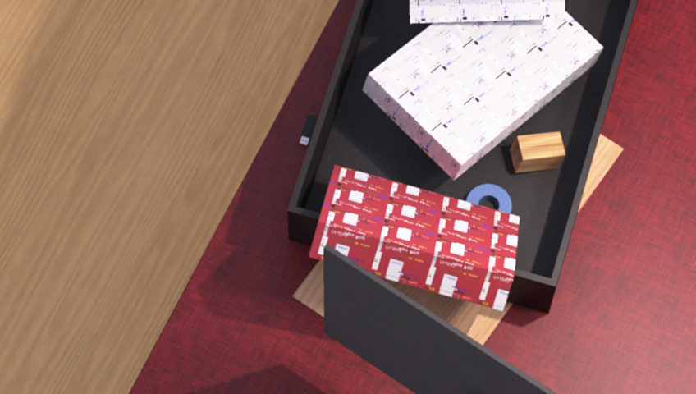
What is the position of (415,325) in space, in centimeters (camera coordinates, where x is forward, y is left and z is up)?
(314.7, -8.8, -16.7)

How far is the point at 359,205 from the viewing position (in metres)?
3.455

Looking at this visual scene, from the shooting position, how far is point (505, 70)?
3569 millimetres

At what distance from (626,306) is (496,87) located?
37.5cm

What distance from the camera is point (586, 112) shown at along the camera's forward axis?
3.668m

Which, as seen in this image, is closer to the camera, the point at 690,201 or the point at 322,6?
the point at 690,201

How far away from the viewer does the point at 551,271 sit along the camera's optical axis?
3574 millimetres

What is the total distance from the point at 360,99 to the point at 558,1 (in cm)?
35.3

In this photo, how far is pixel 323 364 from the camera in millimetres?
3522

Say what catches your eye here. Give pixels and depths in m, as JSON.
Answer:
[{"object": "block", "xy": [537, 152], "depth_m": 3.585}]

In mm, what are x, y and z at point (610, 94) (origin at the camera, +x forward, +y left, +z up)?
(3551, -385, 150)

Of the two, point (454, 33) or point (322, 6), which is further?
point (322, 6)

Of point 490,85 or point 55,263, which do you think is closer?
point 490,85

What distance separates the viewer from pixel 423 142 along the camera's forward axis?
3.527 m

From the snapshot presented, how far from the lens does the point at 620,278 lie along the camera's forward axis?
11.724ft

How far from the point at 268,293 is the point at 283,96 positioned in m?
1.013

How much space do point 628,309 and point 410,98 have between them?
17.58 inches

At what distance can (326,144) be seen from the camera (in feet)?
11.958
